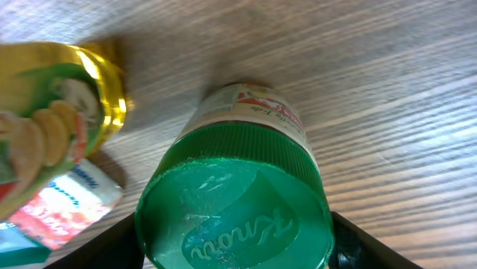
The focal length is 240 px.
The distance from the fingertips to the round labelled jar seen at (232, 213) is 0.023 m.
